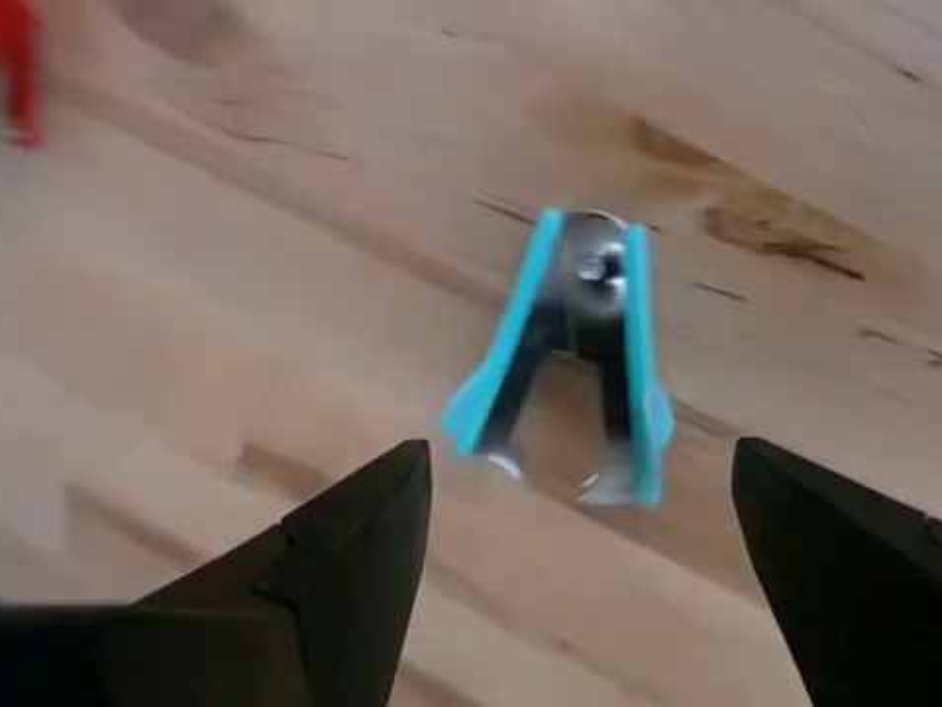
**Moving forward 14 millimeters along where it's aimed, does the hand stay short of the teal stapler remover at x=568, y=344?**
yes

